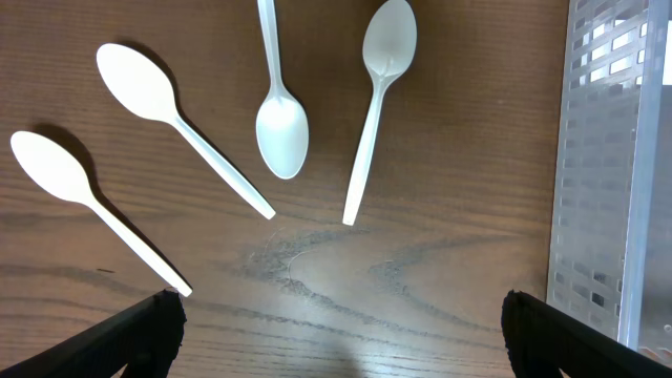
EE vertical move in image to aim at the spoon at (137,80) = Up
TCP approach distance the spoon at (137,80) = 183mm
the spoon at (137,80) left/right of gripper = Left
